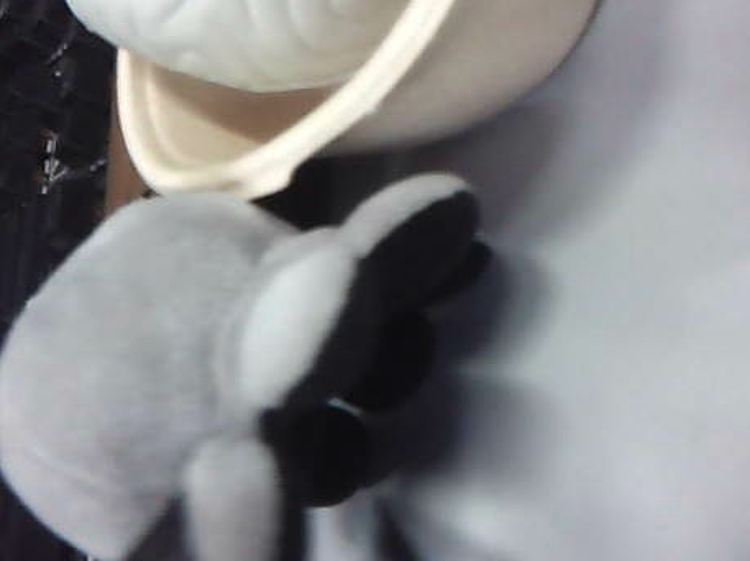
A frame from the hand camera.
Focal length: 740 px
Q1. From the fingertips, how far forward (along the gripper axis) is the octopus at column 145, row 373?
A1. 0.5 inches

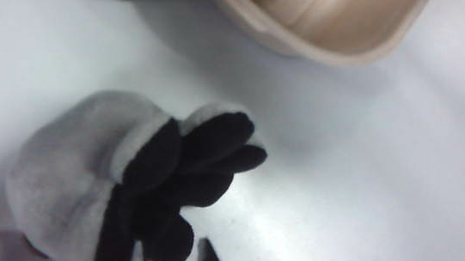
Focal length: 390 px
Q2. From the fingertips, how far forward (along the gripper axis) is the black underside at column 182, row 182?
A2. 1.4 inches

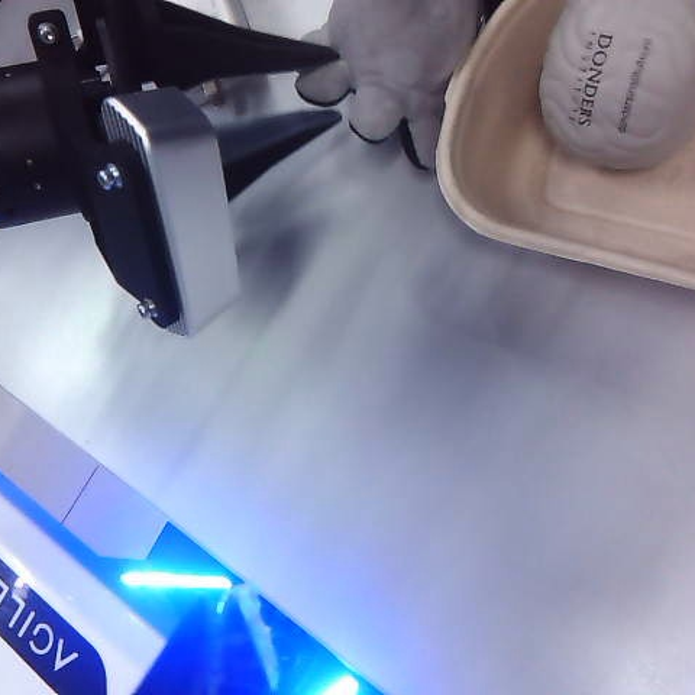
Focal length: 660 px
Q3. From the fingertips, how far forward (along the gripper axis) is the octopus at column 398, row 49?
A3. 8.3 inches

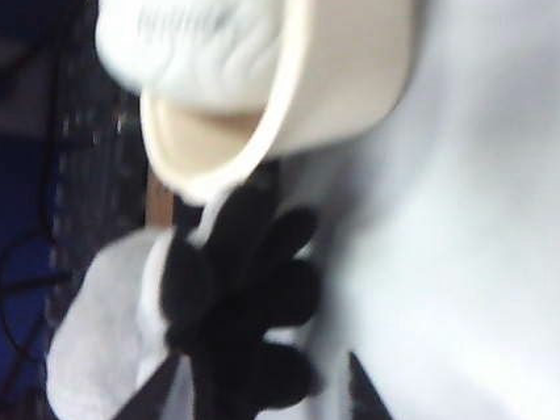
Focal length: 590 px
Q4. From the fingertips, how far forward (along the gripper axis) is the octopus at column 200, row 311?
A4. 1.5 inches

